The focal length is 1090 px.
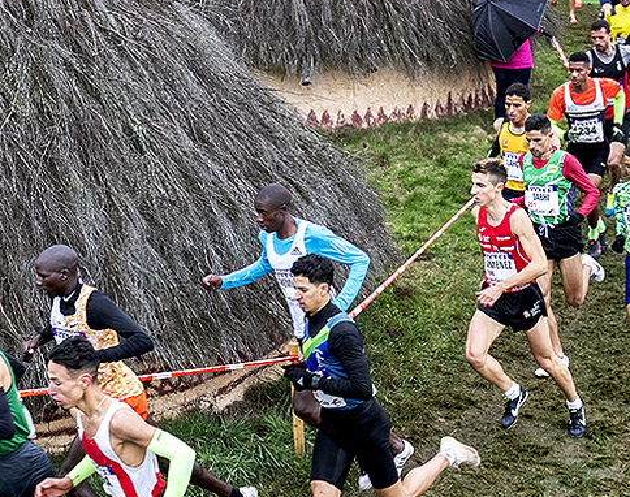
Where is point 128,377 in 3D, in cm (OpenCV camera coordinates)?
(-100, 69, 581)

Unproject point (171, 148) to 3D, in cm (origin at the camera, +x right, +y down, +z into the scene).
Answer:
(-103, -72, 778)

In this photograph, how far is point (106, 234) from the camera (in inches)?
289

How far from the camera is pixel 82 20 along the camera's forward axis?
783 centimetres

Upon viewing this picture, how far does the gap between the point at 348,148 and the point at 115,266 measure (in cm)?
654

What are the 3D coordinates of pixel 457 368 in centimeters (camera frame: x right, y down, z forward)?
(114, 97, 904)

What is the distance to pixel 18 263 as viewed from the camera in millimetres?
7059

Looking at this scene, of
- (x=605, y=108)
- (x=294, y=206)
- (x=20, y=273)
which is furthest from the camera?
(x=605, y=108)

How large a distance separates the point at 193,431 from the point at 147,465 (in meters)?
2.57

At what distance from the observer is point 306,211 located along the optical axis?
8447 mm

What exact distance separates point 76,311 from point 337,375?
1.51 meters

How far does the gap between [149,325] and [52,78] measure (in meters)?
1.88

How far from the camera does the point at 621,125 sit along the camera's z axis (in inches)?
430

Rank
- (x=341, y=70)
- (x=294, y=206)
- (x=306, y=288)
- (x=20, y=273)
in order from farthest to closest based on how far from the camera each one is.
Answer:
(x=341, y=70) → (x=294, y=206) → (x=20, y=273) → (x=306, y=288)

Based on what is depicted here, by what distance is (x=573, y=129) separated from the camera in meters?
10.1

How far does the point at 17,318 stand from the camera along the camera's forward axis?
7.00 m

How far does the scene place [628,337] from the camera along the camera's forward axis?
9.60m

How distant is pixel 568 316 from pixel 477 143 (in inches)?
180

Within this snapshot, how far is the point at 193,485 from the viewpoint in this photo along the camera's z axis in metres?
7.04

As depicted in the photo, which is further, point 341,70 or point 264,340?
point 341,70

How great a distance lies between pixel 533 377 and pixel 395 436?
207cm

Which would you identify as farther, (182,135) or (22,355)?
(182,135)
